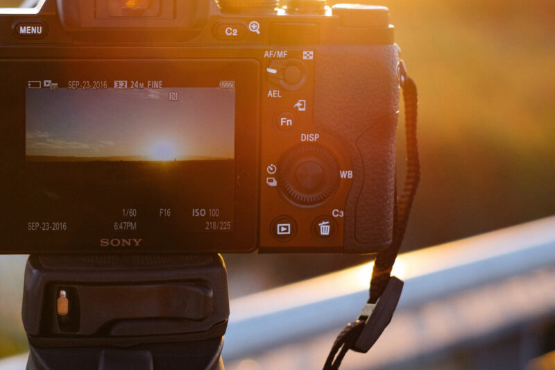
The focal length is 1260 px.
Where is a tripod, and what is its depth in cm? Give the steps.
Location: (125, 312)
Edges: (21, 312), (228, 310)
Apparent size = sqrt((228 - 21)^2 + (312 - 310)^2) = 207 px
Physical size: about 6.1 cm
Distance from the camera = focal length * physical size / apparent size = 1260 * 6.1 / 207 = 37.1 cm
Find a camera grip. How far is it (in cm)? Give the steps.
Location: (361, 133)
Edges: (352, 46), (374, 250)
Apparent size = sqrt((374 - 352)^2 + (250 - 46)^2) = 205 px
Physical size: about 6.1 cm
Distance from the camera = focal length * physical size / apparent size = 1260 * 6.1 / 205 = 37.5 cm
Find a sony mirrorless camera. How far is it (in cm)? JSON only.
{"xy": [177, 111], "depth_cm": 36.3}
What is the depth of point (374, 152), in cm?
37.7
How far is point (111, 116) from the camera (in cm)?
36.3
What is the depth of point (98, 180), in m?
0.364
